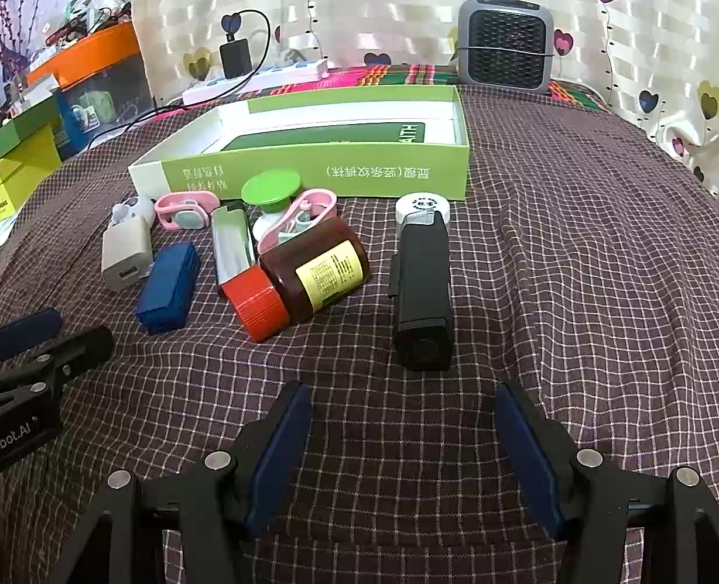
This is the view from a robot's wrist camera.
Operator: how far apart the spot at (568,214) and the checked cloth at (606,285)
Answer in centimeters. Digits only.
Robot: 6.1
Operator: If I'm looking through this camera, how far away is the checked cloth at (606,285) (centimeters)? Digits only.
Robot: 14.2
Operator: Need depth of the spot at (568,214) from the camera. Answer in centimeters. Digits only.
Robot: 18.5
Operator: What depth would a depth sensor at the camera report for the spot at (479,242) (centimeters)? Digits only.
Robot: 17.2
Operator: What's the camera's distance to the spot at (305,69) (centimeters)? Digits only.
Robot: 46.9
Operator: Next, the distance between the spot at (305,69) and the spot at (590,233). Answer in centimeters. Digits only.
Robot: 48.0
